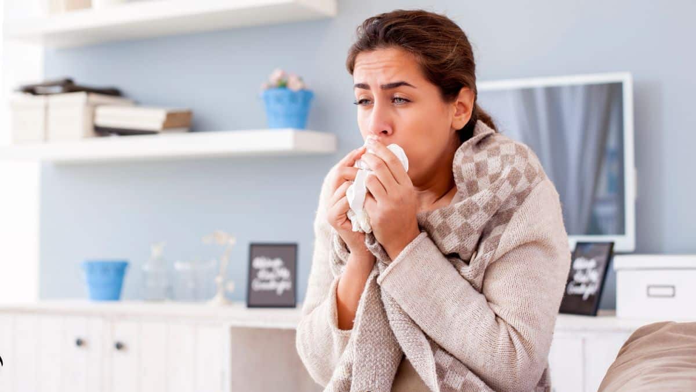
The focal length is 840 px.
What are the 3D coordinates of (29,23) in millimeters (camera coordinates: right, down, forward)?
(-1266, -684, 3318)

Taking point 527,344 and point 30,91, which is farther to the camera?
point 30,91

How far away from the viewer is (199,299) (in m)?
3.17

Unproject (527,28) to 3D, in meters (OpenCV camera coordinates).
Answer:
(0.58, -0.54, 2.69)

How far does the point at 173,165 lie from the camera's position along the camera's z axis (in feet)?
10.8

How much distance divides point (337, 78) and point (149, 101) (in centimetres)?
84

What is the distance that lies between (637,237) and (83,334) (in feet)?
6.16

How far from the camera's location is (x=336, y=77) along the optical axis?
2984 mm

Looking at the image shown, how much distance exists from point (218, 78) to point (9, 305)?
1.14 m

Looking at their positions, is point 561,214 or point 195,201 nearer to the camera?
point 561,214

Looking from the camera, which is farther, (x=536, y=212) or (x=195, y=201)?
(x=195, y=201)

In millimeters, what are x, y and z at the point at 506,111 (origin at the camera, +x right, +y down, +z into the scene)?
(503, -270, 2660)

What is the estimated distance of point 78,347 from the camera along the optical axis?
2.93m

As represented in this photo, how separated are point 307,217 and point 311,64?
1.82 ft

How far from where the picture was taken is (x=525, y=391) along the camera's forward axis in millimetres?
1324

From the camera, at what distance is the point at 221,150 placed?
9.57ft

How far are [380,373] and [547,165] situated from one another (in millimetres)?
1446

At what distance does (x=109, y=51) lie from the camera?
3469 millimetres

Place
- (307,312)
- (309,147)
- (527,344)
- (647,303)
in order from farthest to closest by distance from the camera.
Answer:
(309,147), (647,303), (307,312), (527,344)

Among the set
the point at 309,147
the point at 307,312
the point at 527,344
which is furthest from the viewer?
the point at 309,147

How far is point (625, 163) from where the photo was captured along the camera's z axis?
249 cm

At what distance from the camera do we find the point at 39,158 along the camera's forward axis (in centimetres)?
329

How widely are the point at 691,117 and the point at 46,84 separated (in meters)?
2.36
